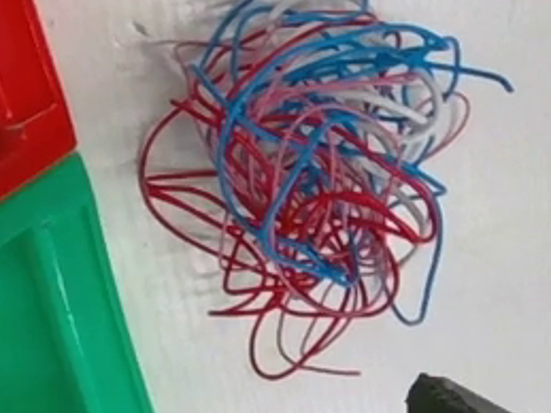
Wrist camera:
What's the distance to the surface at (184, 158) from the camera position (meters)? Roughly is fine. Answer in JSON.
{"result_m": 0.32}
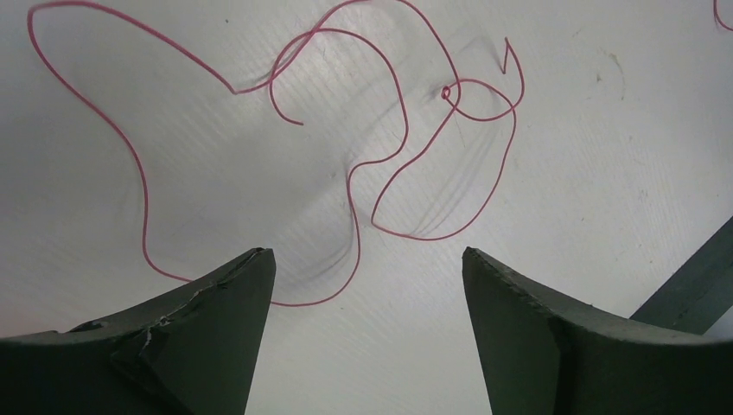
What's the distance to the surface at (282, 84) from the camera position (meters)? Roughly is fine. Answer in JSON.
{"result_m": 0.17}
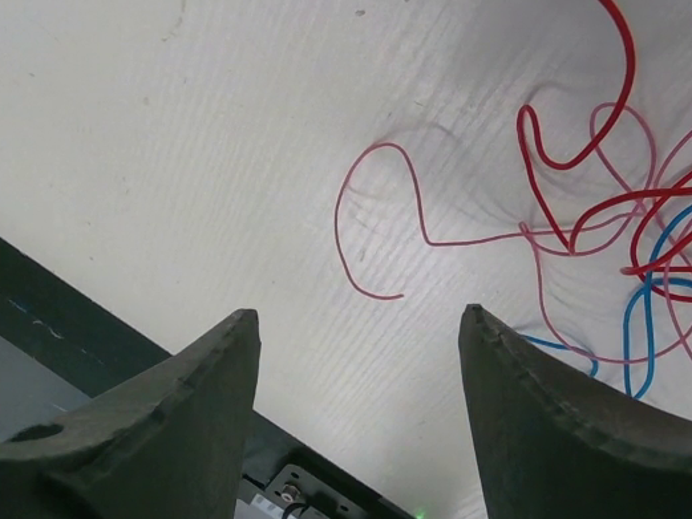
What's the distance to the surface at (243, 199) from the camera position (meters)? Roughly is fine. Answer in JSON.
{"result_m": 0.26}
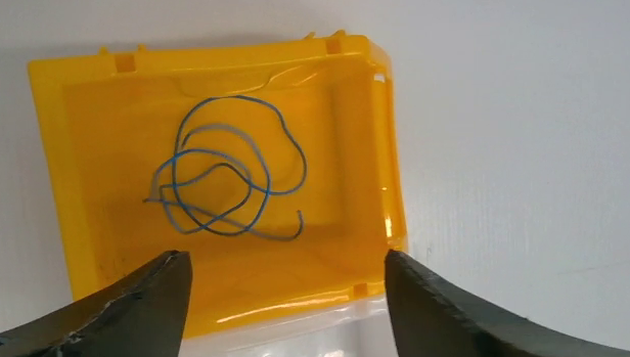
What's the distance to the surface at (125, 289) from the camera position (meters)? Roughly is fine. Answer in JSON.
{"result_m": 0.10}
